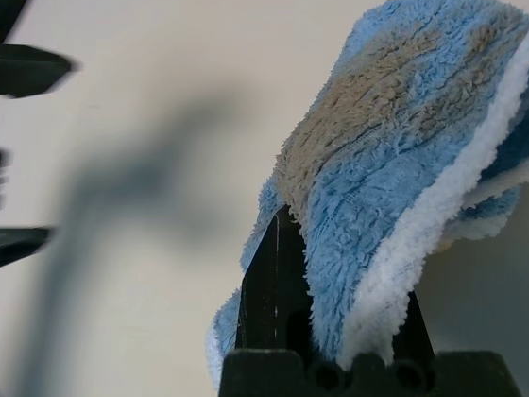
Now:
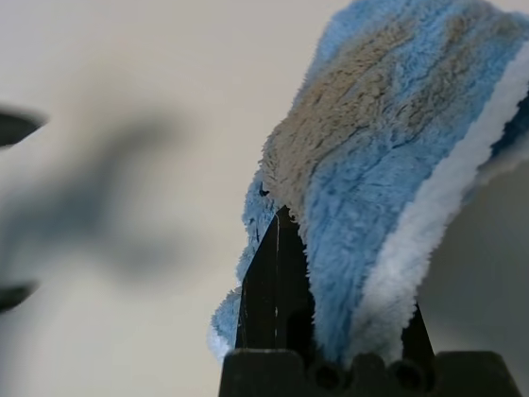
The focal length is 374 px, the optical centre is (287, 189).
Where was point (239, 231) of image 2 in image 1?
hidden
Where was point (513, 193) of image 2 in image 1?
out of view
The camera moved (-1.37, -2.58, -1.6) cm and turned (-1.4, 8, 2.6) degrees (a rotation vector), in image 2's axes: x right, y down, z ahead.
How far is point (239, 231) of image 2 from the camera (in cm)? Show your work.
Match in image 1: hidden, so can't triangulate
Depth by eye ≈ 25.2 cm
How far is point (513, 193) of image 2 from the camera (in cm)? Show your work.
Match in image 1: out of view, so can't triangulate
Depth by eye ≈ 19.6 cm
